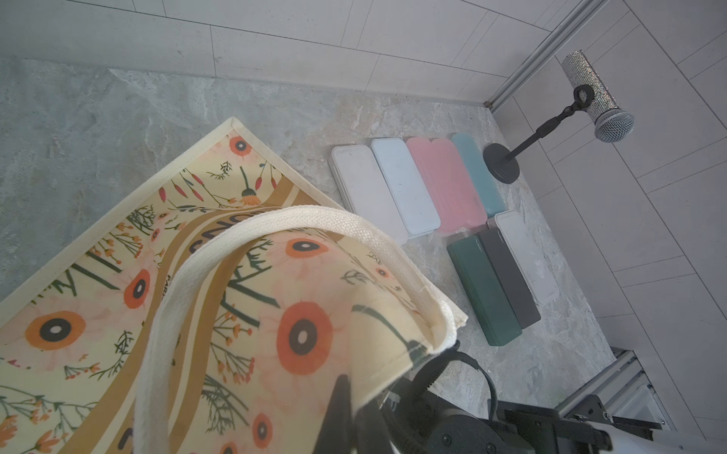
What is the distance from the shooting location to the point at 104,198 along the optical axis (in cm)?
33.2

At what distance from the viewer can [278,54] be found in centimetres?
47.7

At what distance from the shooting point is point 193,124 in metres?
0.411

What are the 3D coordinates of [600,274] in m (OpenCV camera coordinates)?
(0.643, 0.088, 0.657)

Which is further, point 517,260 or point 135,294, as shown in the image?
point 517,260

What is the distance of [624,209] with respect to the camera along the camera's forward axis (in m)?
0.603

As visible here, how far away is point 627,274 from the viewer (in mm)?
614

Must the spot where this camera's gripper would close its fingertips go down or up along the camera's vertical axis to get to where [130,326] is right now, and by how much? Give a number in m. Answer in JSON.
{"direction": "down", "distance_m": 0.038}

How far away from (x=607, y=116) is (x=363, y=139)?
0.449m

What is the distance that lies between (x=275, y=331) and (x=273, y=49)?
1.663 feet

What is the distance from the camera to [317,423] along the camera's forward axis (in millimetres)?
108

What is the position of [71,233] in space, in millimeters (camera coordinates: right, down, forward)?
(-343, -7, 307)

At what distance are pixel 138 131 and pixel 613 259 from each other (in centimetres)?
102.4

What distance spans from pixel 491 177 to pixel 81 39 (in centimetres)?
80.5

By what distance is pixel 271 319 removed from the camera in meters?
0.140

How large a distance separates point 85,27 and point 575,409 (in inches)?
39.39

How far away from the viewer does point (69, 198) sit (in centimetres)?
31.8

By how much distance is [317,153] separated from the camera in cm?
48.1

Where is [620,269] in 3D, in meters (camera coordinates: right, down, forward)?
(0.660, 0.071, 0.624)

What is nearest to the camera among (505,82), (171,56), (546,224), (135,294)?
(135,294)

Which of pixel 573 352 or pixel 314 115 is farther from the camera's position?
pixel 573 352

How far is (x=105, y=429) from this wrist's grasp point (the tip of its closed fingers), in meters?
0.289

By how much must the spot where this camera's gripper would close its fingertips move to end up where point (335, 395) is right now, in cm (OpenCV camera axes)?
(-0.6, -0.3, -1.4)

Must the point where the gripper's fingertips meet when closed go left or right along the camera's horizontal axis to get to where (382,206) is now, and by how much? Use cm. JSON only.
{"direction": "right", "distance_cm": 5.3}

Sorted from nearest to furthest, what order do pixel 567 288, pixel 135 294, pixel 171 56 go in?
pixel 135 294 → pixel 171 56 → pixel 567 288

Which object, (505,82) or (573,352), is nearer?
(573,352)

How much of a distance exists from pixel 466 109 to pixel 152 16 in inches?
28.27
